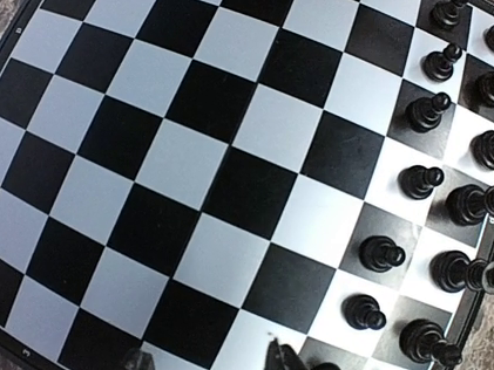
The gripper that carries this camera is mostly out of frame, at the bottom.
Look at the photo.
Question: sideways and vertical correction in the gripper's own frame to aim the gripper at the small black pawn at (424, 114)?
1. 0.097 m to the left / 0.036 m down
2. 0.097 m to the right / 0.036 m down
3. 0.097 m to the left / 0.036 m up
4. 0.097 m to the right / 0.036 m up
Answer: 4

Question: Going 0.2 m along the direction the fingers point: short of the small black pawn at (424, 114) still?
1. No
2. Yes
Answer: 1

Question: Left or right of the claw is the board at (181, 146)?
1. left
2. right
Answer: 1

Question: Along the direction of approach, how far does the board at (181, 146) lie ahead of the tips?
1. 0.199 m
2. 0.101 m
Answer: 2

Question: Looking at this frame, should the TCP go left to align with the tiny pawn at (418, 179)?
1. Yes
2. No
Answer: 2

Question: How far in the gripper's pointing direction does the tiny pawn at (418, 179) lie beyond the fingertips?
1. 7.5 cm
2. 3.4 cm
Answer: 1

